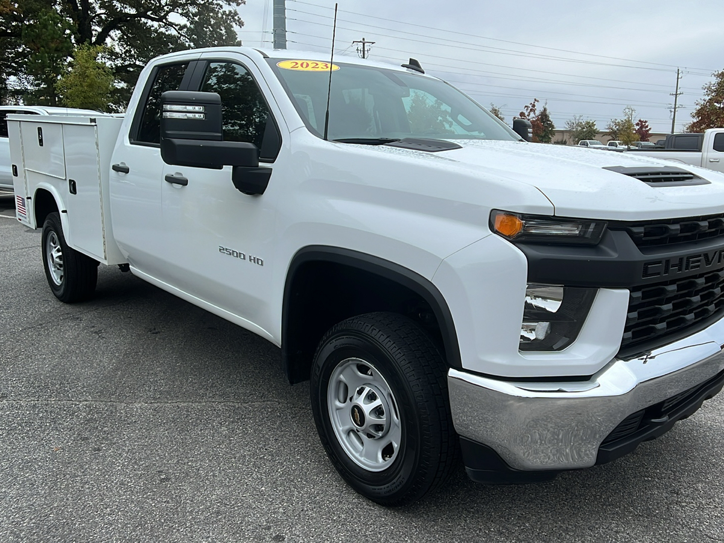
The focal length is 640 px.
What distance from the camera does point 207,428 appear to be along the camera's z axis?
137 inches

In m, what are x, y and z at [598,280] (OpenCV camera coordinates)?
(0.78, 0.03, 2.06)

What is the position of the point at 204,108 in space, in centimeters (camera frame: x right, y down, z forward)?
(-68, -70, 278)

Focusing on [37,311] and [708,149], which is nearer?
[37,311]

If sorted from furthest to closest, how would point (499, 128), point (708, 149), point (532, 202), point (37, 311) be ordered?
point (708, 149)
point (37, 311)
point (499, 128)
point (532, 202)

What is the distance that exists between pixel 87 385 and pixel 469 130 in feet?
9.15

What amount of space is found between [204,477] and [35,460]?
86cm

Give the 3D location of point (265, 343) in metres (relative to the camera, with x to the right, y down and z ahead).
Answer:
(-0.73, 0.54, 4.84)

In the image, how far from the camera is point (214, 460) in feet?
10.3

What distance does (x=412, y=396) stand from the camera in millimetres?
2368

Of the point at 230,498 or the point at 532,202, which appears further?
the point at 230,498

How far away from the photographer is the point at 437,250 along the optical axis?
7.34 ft

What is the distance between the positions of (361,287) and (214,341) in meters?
2.12

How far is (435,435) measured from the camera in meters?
2.38

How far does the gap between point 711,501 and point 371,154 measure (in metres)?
2.13

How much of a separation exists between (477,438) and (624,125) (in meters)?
59.9

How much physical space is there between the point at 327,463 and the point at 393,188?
4.73ft

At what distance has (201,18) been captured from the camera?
33.1 metres

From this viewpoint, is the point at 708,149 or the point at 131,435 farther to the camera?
the point at 708,149

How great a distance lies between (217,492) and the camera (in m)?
2.86

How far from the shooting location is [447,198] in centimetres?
225

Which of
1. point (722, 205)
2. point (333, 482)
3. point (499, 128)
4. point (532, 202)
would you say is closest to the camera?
point (532, 202)

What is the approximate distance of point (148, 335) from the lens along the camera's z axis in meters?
5.02
